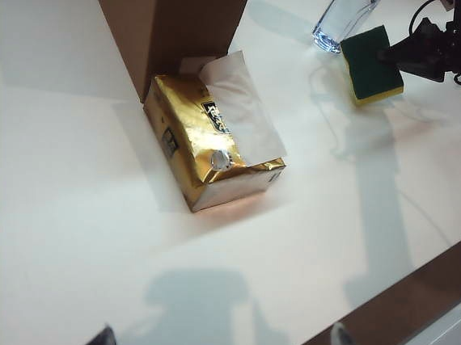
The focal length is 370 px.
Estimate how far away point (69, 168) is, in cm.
35.2
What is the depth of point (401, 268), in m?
0.461
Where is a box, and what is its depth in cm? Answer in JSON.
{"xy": [171, 32], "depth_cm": 34.5}
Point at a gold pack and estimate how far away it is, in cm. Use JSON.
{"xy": [213, 141], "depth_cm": 35.7}
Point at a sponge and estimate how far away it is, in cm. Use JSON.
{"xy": [370, 65], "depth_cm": 54.7}
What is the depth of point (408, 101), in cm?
64.3
